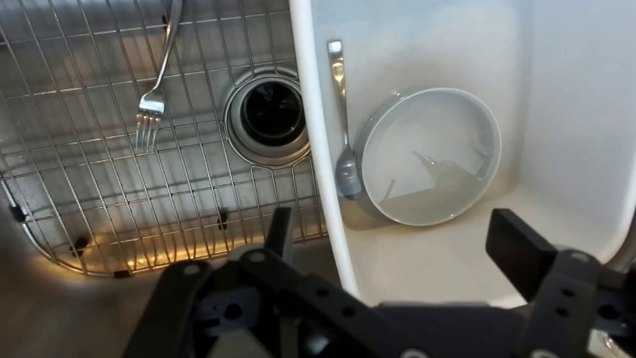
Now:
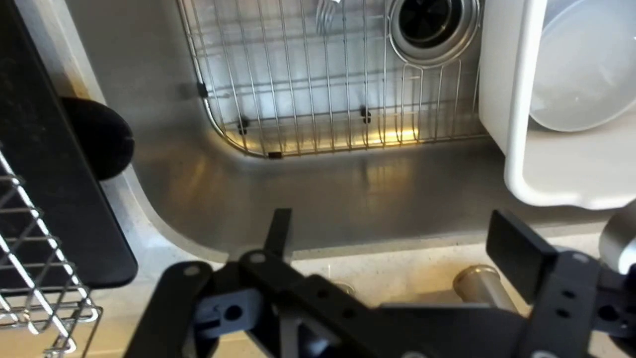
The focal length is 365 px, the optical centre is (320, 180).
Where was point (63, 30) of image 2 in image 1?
out of view
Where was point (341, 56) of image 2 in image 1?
[179, 163]
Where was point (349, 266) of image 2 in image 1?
out of view
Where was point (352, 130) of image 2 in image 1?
[208, 238]
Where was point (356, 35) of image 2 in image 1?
[190, 141]
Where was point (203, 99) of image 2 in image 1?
[21, 224]
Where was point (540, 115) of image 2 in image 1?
[391, 210]
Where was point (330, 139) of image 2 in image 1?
[186, 251]
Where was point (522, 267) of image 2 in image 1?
on the gripper
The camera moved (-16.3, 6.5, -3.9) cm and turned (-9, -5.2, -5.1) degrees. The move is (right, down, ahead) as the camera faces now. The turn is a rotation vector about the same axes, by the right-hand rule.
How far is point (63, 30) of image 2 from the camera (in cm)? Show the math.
In image 1: out of view, so can't triangulate
Depth by eye ~ 27.1 cm
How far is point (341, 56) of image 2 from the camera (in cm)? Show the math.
In image 1: (179, 163)
Lens distortion: small
Without the rotation = (179, 163) rotated by (9, 5.2, 5.1) degrees = (218, 95)
Shift in x = 218 - 341 = -123 px
Pixels from centre = 218 - 320 = -102 px
Depth = (focal length * move right - pixels from centre * move ahead) / shift = (365 * (-16.3) - (-102) * (-3.9)) / (-123) = (-5949.5 - 397.8) / (-123) = -6347.3 / (-123) = 51.6 cm
